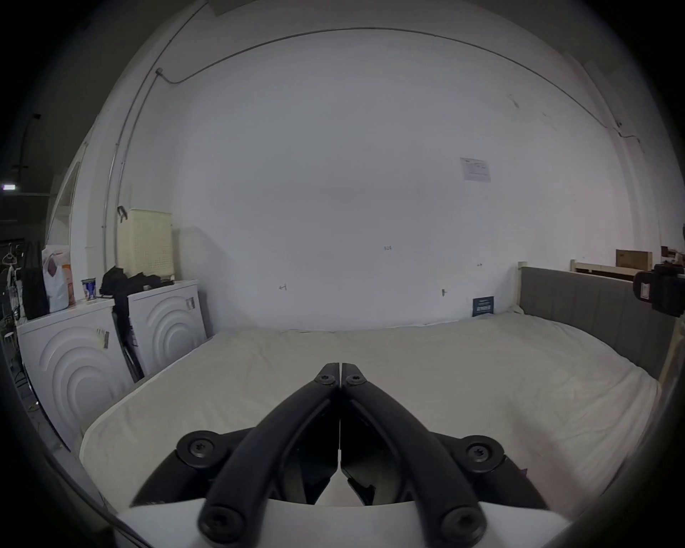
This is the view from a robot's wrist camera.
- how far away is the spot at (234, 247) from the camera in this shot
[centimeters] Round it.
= 121
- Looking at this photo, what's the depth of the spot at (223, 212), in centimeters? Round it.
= 119
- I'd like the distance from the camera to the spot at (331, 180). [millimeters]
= 1129
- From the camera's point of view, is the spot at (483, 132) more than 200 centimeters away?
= nope
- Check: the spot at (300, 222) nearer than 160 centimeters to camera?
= yep
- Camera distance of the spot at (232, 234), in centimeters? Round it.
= 121
